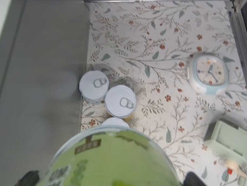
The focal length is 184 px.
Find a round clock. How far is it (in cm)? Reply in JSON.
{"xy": [209, 72], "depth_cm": 47.9}
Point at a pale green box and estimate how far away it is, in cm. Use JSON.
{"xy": [230, 142], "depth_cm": 38.7}
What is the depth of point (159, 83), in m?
0.510
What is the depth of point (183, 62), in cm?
53.0
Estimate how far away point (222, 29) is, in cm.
56.4
